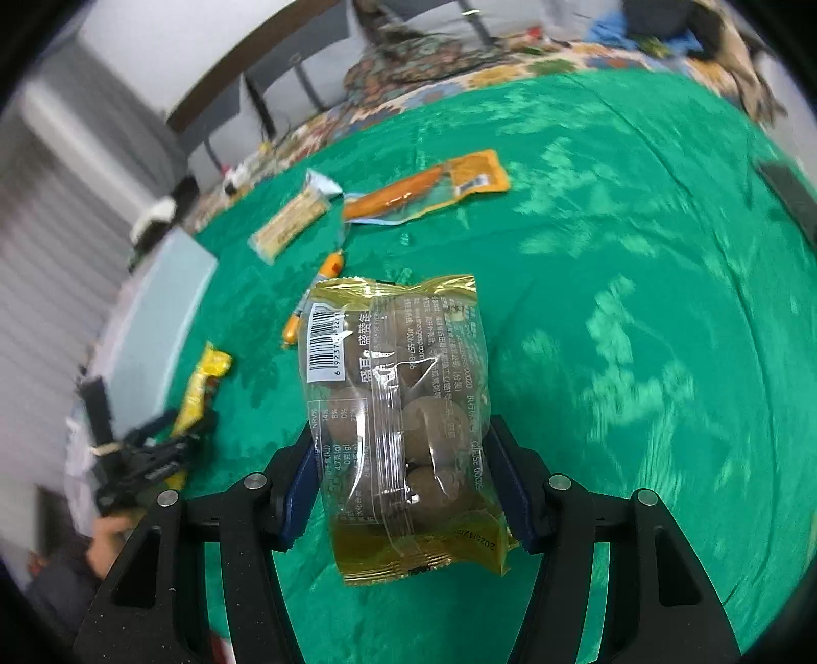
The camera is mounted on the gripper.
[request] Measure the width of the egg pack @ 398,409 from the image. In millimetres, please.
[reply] 57
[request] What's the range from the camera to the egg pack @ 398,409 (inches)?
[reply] 3.7
